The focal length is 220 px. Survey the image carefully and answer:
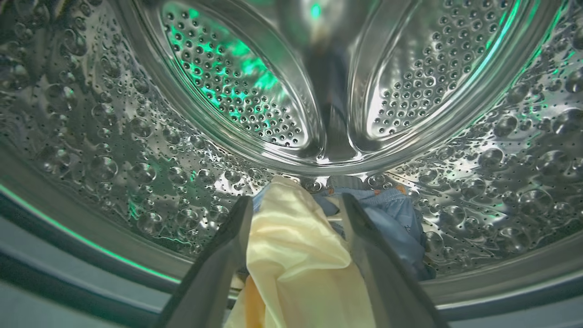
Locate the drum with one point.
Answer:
[113, 150]

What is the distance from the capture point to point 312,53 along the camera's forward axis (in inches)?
9.86

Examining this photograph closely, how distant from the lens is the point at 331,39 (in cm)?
23.7

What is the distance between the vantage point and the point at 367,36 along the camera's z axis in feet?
0.768

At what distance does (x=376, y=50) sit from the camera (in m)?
0.246

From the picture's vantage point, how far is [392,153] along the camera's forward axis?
302 mm

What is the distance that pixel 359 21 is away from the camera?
0.733 feet

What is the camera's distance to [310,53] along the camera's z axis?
251 mm
